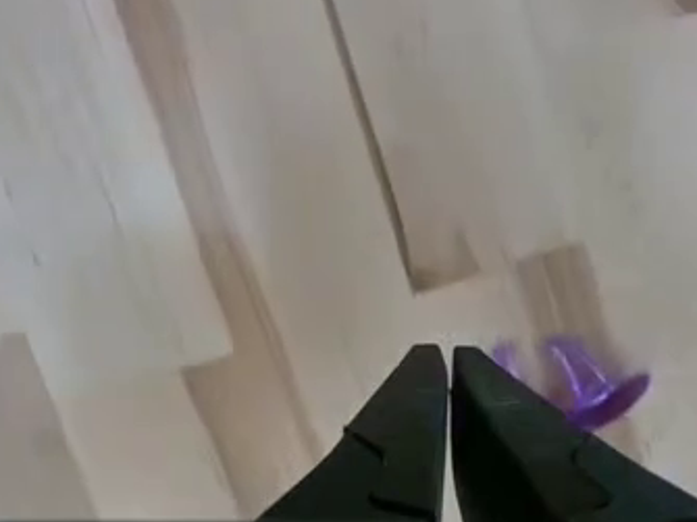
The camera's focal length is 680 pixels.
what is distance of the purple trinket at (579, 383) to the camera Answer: approximately 161 mm
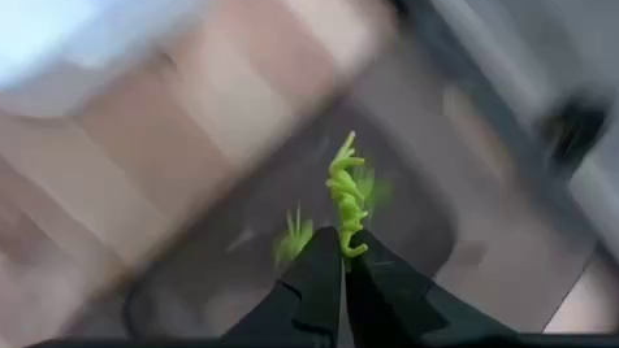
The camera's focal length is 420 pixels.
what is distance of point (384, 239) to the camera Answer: approximately 247 mm
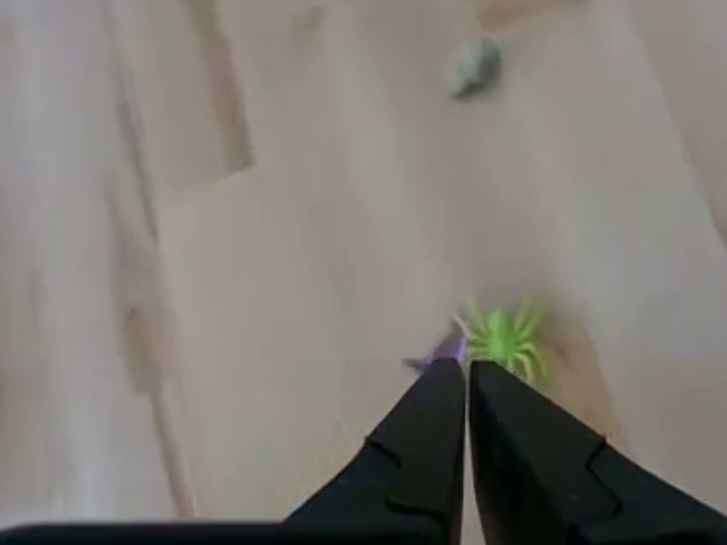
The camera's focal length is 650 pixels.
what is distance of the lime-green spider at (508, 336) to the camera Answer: approximately 191 mm
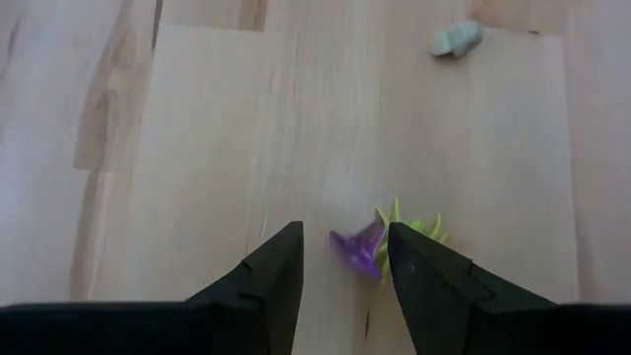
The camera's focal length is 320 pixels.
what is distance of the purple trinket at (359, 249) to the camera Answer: approximately 120 mm
